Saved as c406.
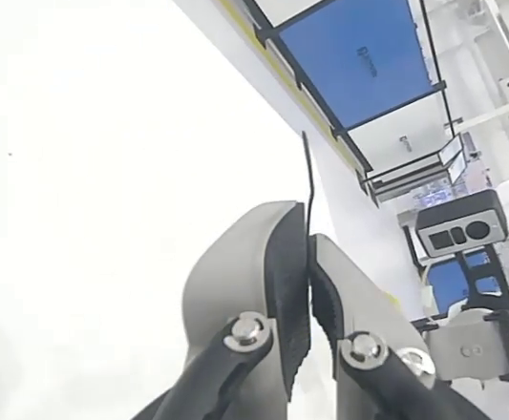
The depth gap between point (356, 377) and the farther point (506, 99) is 395.6 cm.
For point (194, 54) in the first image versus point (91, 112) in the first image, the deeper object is point (194, 54) in the first image.
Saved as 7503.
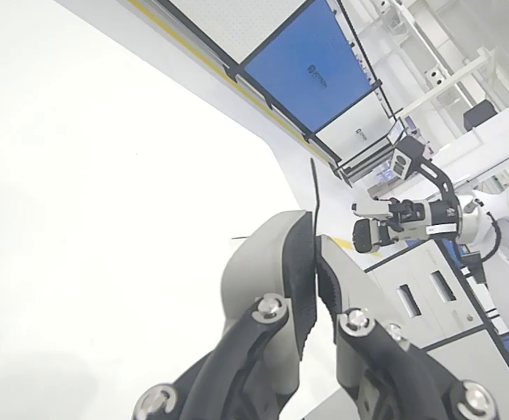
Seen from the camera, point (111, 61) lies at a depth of 46.1 cm.
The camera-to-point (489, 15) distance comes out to 354.4 cm.
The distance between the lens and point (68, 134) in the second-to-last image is 30.2 cm.
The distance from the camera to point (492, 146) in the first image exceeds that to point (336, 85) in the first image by 140.7 cm.
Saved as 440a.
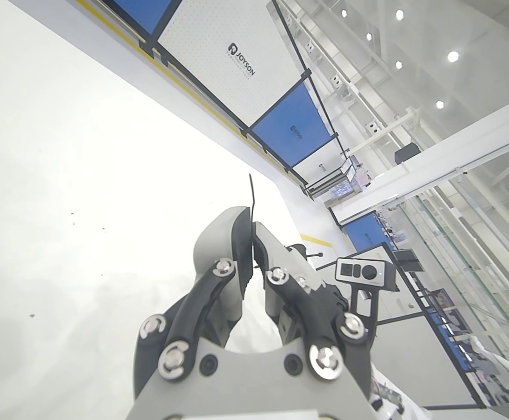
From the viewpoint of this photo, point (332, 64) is 422.2 cm away.
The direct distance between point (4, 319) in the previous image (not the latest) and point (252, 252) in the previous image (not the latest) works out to 20.9 cm.
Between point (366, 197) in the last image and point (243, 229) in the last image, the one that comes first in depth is point (243, 229) in the last image.
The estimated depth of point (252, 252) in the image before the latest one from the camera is 10.8 cm.
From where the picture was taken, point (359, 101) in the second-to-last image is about 292.3 cm away.
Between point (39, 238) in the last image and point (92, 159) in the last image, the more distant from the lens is point (92, 159) in the last image.
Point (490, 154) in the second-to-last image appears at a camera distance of 274.5 cm.
